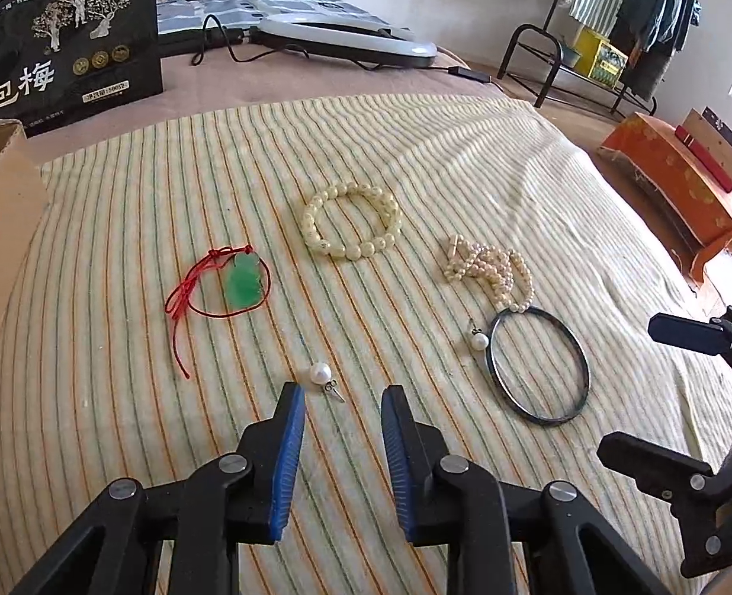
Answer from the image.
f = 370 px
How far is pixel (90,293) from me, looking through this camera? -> It's about 139 mm away.
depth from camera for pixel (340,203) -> The depth is 210 mm.
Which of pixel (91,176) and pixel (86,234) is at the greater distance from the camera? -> The farther one is pixel (91,176).
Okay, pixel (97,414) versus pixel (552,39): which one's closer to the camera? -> I'd say pixel (97,414).
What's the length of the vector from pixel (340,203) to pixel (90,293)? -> Somewhere around 147 mm.
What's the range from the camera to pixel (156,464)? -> I'd say 109 mm.
